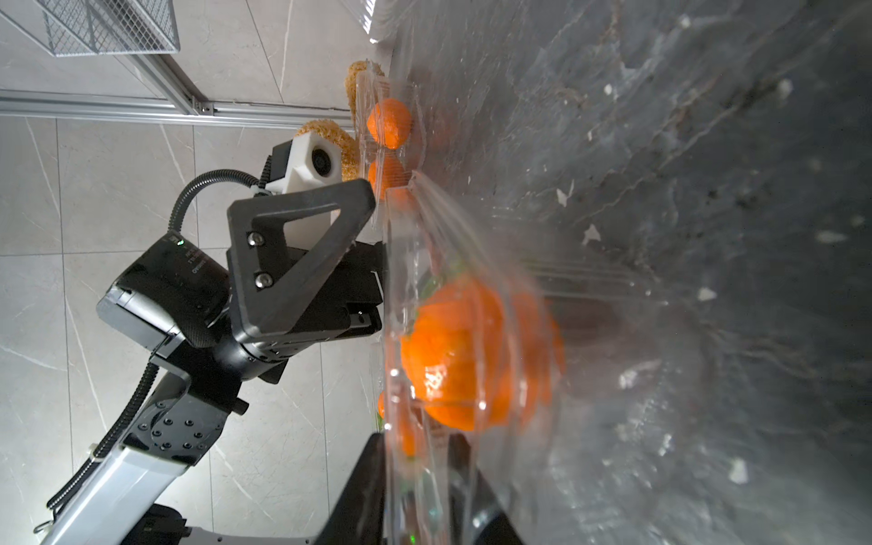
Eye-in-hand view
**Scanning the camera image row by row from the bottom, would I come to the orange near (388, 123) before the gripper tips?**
no

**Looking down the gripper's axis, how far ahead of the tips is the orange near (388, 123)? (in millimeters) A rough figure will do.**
355

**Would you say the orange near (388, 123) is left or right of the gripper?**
left

